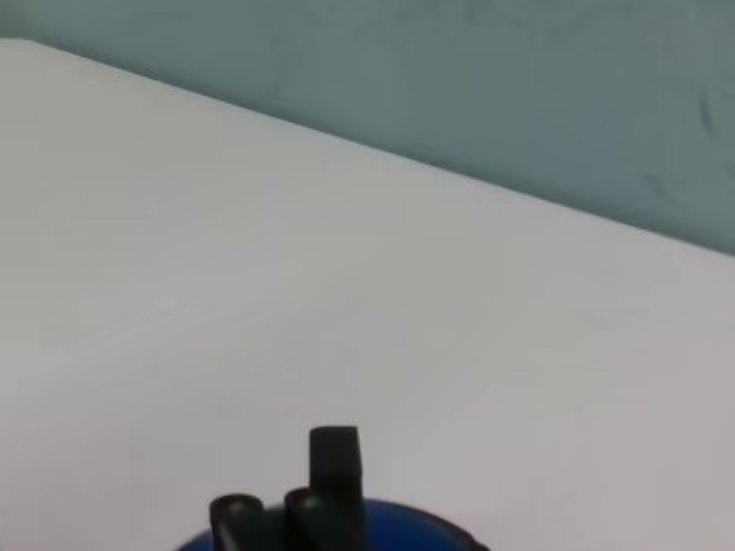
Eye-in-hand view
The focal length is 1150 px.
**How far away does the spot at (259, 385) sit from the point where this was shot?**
~36.0 centimeters

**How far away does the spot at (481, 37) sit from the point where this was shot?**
~46.9 centimeters

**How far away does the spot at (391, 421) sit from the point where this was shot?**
~33.3 centimeters

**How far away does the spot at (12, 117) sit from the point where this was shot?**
~66.7 centimeters

